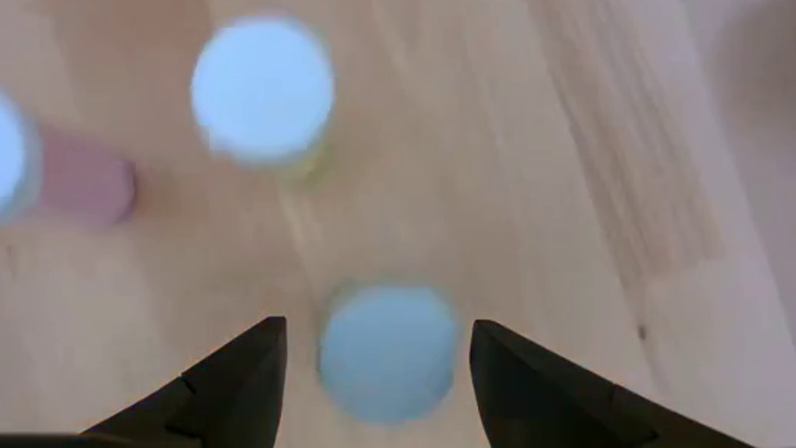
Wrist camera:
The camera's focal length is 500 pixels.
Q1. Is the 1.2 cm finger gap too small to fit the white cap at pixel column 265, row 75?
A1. yep

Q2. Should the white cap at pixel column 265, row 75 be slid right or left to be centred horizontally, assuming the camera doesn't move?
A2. right

